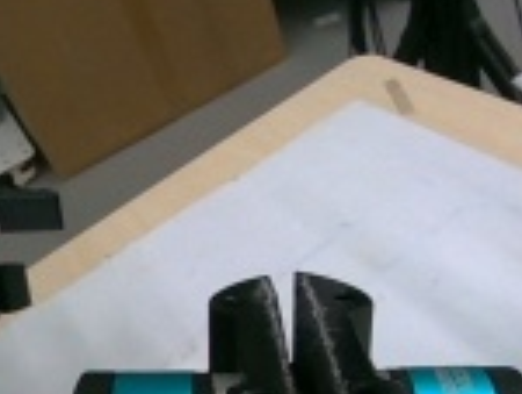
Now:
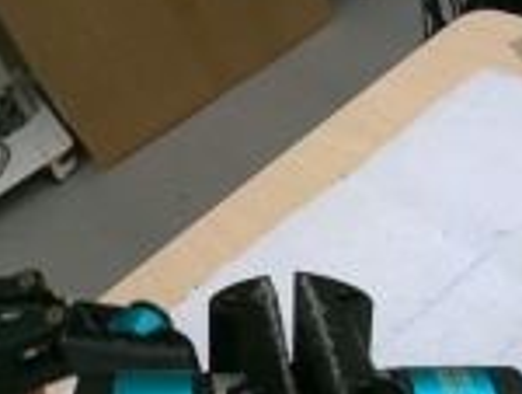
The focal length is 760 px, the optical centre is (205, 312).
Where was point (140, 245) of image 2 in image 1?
hidden
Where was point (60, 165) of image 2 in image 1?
[21, 172]
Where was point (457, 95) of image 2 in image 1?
[332, 120]
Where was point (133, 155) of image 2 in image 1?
[91, 168]
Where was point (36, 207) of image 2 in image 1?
out of view
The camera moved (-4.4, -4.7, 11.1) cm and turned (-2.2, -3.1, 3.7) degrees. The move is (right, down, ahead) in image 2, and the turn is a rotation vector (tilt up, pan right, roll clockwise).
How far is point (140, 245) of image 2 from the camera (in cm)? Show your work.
Same point in image 1: hidden, so can't triangulate
Estimated depth ≈ 169.3 cm
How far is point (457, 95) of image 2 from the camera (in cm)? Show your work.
Same point in image 1: (332, 120)
Lens distortion: small
With the camera's turn undone = (332, 120) rotated by (2.2, 3.1, -3.7) degrees = (362, 77)
Disparity in x = 362 - 457 = -95 px
Pixels from centre = 362 - 205 = 157 px
Depth = (focal length · move right - pixels from centre · move ahead) / disparity = (760 · (-4.4) - 157 · 11.1) / (-95) = (-3344 - 1742.7) / (-95) = -5086.7 / (-95) = 53.5 cm
